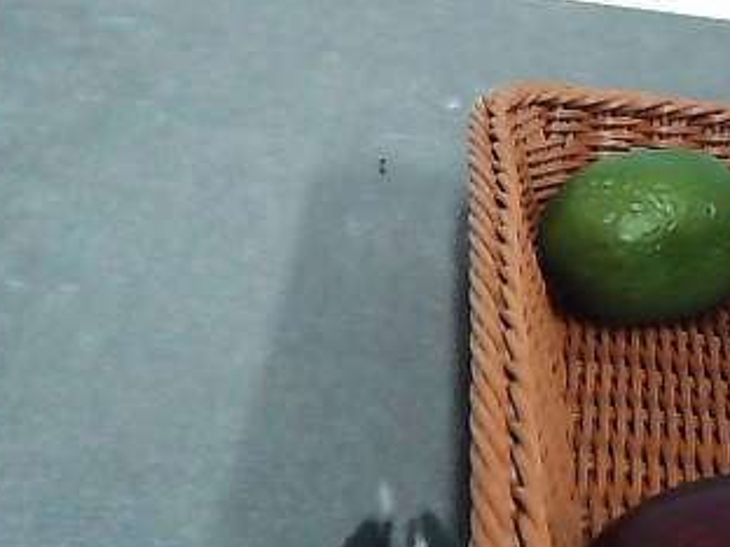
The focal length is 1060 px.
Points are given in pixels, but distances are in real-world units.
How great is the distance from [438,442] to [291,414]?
0.150ft

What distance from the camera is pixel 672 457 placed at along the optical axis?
305 millimetres

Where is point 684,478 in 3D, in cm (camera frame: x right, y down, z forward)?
(9.1, 5.8, 29.8)

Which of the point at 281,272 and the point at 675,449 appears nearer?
the point at 675,449

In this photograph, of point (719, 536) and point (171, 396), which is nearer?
point (719, 536)

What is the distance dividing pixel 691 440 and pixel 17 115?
1.066 ft

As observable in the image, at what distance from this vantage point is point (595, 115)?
1.309 feet

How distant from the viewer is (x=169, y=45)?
1.886 ft

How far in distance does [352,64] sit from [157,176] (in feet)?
0.558

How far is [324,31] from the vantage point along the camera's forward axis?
62.0cm

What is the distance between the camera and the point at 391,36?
2.047ft

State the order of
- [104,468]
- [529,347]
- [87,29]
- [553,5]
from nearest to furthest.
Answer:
[529,347]
[104,468]
[87,29]
[553,5]

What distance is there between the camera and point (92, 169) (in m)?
0.445

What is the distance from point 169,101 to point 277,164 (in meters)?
0.079

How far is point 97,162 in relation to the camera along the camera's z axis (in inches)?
17.79

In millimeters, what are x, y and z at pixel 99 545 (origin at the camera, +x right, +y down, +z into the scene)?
(-67, 69, 273)

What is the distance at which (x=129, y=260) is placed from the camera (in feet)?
1.275

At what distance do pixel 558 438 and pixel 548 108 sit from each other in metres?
0.154

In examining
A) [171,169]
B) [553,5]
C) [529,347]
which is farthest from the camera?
[553,5]

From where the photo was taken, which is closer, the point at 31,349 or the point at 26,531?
the point at 26,531

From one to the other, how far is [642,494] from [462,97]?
30.5cm

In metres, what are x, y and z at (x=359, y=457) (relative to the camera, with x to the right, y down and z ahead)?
(-0.002, 0.054, 0.310)

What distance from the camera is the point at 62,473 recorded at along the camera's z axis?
11.57 inches
